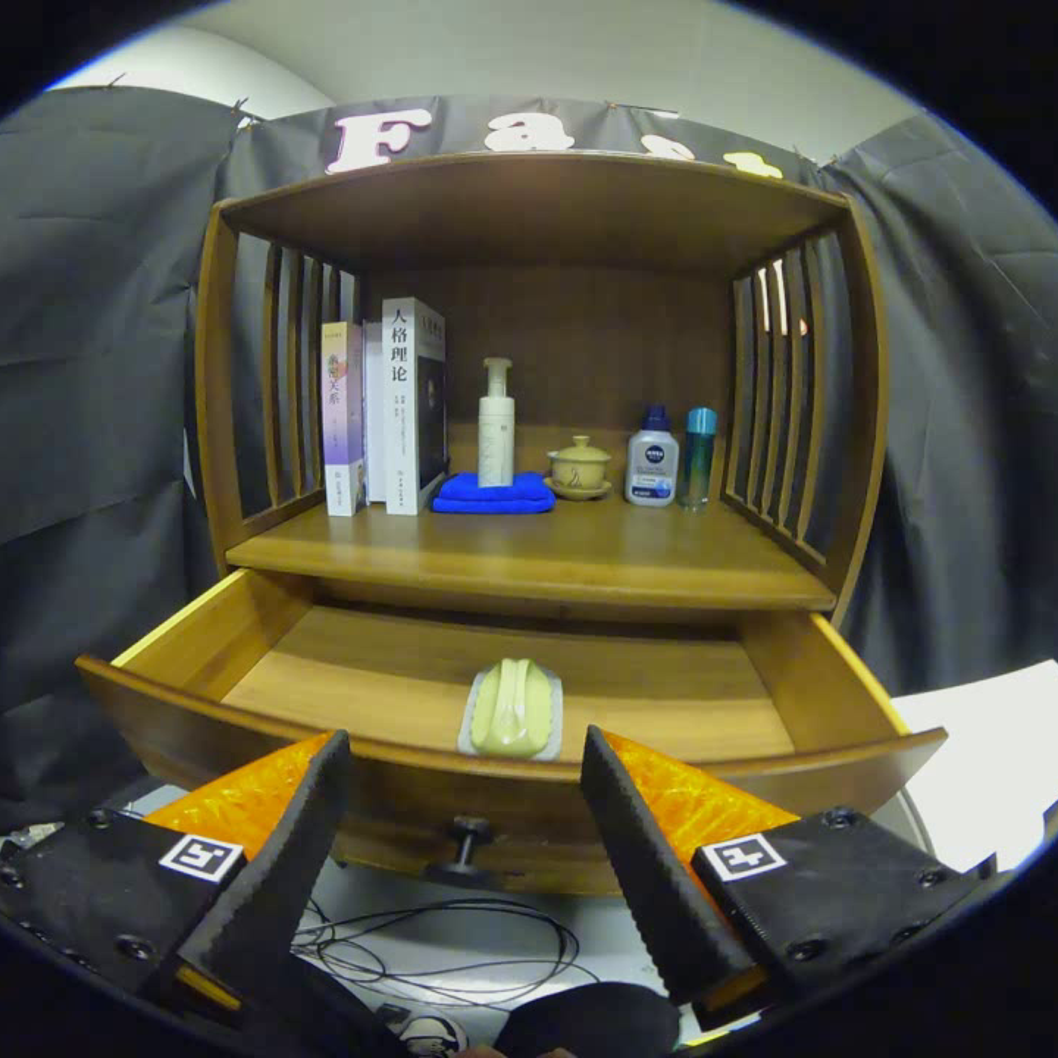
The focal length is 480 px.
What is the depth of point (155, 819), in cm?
7.5
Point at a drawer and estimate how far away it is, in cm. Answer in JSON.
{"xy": [279, 663], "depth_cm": 42.2}
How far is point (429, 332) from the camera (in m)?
0.50
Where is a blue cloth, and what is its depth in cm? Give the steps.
Location: (520, 497)
Edges: (438, 492), (554, 494)
Apparent size = sqrt((554 - 438)^2 + (494 - 492)^2) = 116 px
True size ≈ 12.8 cm
Depth = focal length * true size / apparent size = 480 * 12.8 / 116 = 53.0 cm
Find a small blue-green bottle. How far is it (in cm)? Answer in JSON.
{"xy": [697, 450], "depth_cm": 53.2}
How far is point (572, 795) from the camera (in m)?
0.17
